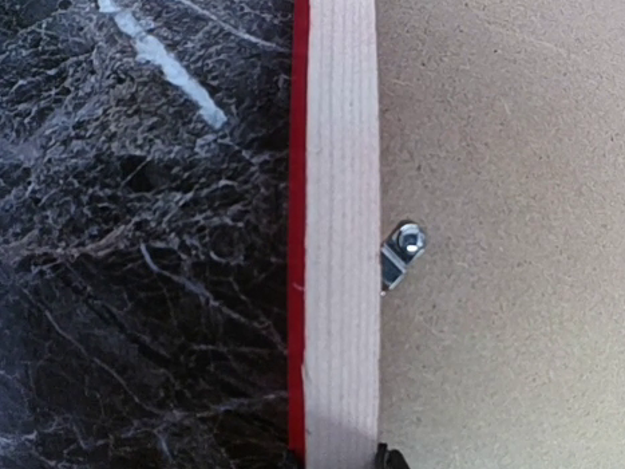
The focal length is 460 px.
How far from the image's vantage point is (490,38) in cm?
11.6

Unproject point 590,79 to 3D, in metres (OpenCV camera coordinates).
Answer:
(0.089, -0.050, 0.123)

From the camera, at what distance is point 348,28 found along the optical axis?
0.316 feet

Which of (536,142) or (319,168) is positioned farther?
(536,142)

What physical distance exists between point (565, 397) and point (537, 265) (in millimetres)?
40

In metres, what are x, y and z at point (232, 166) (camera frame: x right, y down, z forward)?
(-0.019, -0.016, 0.106)

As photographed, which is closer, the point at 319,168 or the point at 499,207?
the point at 319,168

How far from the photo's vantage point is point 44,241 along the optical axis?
94 mm

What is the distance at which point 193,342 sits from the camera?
0.101 meters

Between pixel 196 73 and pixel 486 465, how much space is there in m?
0.125

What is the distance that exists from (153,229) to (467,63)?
0.091 metres

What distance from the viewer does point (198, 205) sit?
0.339ft

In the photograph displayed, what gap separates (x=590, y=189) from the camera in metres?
0.119

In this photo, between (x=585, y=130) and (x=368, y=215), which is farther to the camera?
(x=585, y=130)

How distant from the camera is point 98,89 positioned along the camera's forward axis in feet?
0.325

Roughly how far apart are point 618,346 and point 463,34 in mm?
105

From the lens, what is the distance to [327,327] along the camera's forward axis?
8.7cm
